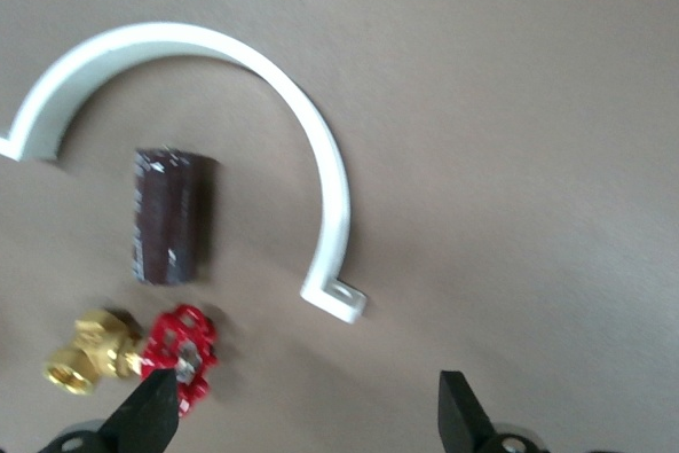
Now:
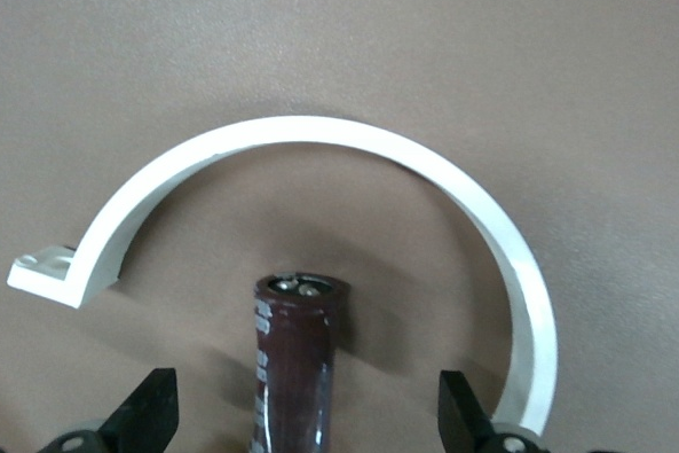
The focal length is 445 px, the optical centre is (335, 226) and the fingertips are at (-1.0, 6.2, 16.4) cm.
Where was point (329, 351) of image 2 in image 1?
[185, 193]
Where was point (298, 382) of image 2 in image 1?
[162, 214]
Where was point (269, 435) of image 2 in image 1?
[142, 255]
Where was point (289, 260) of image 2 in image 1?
[177, 144]
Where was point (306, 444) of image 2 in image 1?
[168, 262]
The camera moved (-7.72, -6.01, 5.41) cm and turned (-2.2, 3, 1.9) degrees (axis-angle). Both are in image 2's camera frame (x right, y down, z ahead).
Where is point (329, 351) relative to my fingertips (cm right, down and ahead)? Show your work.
Match in image 1: (185, 193)
Lens distortion: small
With the camera's turn undone = (185, 193) rotated by (2.2, -3, -1.9) degrees = (157, 180)
Parallax in x = 157 - 329 = -172 px
Pixels from centre = 157 - 335 = -178 px
Depth = (focal length * move right - pixels from centre * move ahead) / parallax = (445 * (-7.72) - (-178) * 5.41) / (-172) = (-3435.4 - (-962.98)) / (-172) = -2472.42 / (-172) = 14.4 cm
Right of the camera = (x - centre x) * depth / focal length = (329 - 335) * 14.4 / 445 = -0.2 cm
Down from the camera = (y - centre y) * depth / focal length = (351 - 226) * 14.4 / 445 = 4.0 cm
From the fingertips = (right, down, depth) - fingertips = (-0.2, 4.0, 14.4) - (-1.0, 6.2, 16.4) = (0.8, -2.2, -2.0) cm
Would closing now pinch that exact spot? no
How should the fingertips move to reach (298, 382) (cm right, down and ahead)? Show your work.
Match in image 1: (162, 214)
Lens distortion: small
With the camera's turn undone = (162, 214) rotated by (2.2, -3, -1.9) degrees = (134, 203)
Parallax in y = 203 - 382 = -179 px
Pixels from centre = 203 - 226 = -23 px
Depth = (focal length * move down - pixels from centre * move ahead) / parallax = (445 * (-6.01) - (-23) * 5.41) / (-179) = (-2674.45 - (-124.43)) / (-179) = -2550.02 / (-179) = 14.2 cm
Right of the camera = (x - centre x) * depth / focal length = (298 - 335) * 14.2 / 445 = -1.2 cm
Down from the camera = (y - centre y) * depth / focal length = (382 - 226) * 14.2 / 445 = 5.0 cm
From the fingertips = (right, down, depth) - fingertips = (-1.2, 5.0, 14.2) - (-1.0, 6.2, 16.4) = (-0.2, -1.2, -2.2) cm
Would closing now pinch that exact spot? maybe
